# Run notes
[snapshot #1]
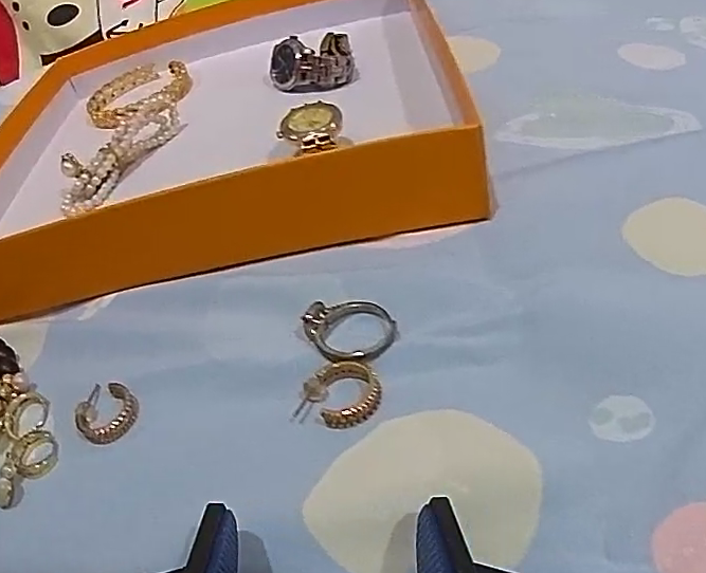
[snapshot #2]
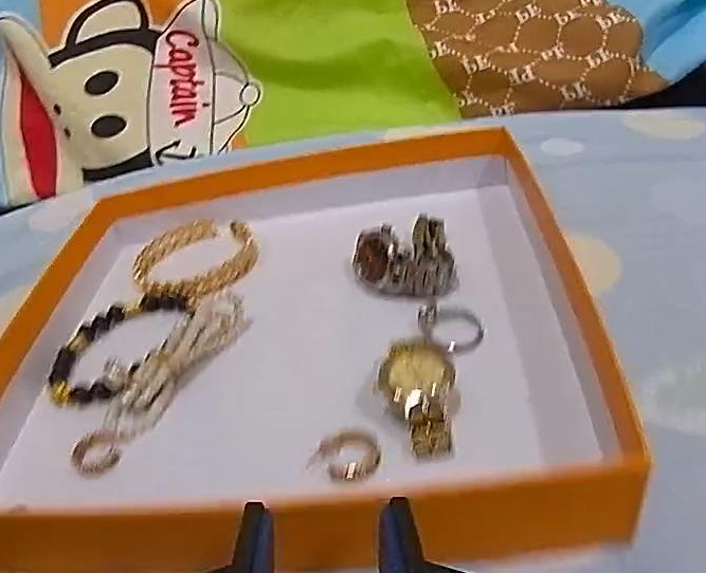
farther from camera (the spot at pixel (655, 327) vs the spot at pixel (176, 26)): the spot at pixel (176, 26)
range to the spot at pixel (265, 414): 21.3 centimeters
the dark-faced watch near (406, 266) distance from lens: 24.9 centimeters
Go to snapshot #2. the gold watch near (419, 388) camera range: 18.9 centimeters
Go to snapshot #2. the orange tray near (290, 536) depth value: 14.6 centimeters
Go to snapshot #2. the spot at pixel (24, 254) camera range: 36.2 centimeters
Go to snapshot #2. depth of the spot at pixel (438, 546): 14.6 centimeters
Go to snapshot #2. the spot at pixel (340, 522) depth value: 14.2 centimeters
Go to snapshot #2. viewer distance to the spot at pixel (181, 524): 14.5 centimeters
